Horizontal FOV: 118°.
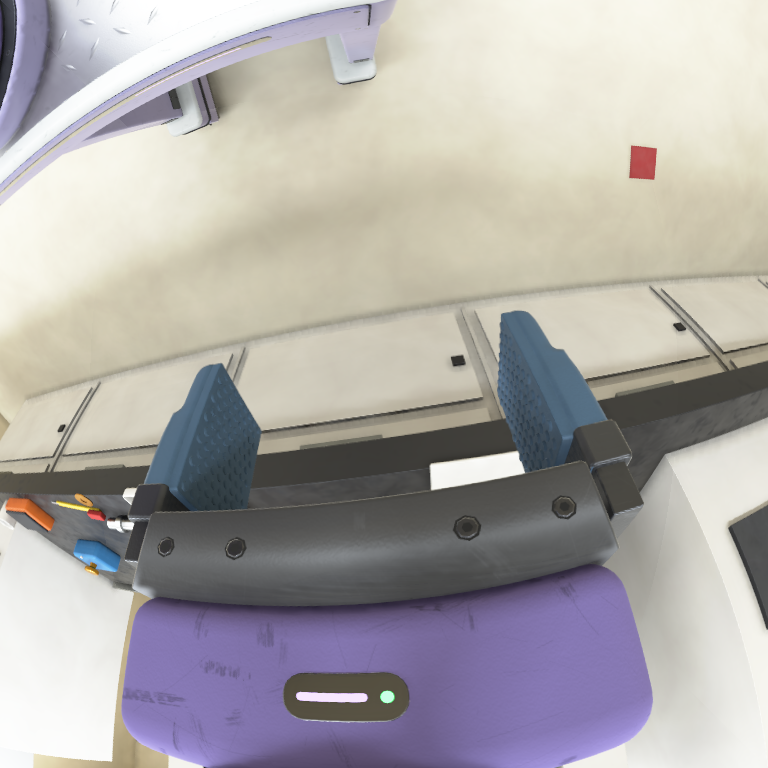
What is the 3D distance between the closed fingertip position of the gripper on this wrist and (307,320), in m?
1.346

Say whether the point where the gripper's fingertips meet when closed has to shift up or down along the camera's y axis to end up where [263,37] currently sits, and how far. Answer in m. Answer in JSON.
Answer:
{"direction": "up", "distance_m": 0.260}

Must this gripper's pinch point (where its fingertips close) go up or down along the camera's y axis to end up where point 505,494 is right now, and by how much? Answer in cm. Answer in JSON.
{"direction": "down", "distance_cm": 2.2}

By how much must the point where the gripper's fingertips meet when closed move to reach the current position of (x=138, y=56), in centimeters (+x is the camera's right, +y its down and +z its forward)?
(-16.7, -23.0, 1.8)

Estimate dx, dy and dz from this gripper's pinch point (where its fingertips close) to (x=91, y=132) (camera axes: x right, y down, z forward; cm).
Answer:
(-30.3, -26.4, 11.3)

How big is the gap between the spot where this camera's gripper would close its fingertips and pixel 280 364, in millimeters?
1211

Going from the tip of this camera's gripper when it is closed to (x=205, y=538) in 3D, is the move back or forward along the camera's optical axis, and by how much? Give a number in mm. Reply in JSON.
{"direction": "back", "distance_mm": 66}

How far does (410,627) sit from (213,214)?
134.9 centimetres

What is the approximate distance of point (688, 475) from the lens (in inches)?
23.80

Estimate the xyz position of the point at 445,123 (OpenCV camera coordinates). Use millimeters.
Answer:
(189, -799, 945)

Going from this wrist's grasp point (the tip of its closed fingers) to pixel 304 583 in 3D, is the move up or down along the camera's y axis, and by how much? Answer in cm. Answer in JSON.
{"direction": "down", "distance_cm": 3.6}

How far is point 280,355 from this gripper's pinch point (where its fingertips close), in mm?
1255

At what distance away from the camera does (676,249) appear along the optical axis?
47.83 inches

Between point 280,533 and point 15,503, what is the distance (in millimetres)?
1312

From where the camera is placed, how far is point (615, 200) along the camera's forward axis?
109.6cm

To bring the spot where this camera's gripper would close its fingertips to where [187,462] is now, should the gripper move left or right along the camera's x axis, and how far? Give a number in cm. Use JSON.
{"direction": "left", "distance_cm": 4.8}

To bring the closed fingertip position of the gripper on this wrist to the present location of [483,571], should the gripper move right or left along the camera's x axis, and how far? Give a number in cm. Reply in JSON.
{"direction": "right", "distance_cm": 2.2}

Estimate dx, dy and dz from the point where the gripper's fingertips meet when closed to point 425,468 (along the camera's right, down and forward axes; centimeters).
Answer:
(7.5, 14.2, 47.6)

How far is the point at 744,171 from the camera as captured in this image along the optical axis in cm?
90.6

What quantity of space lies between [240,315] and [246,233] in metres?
0.347
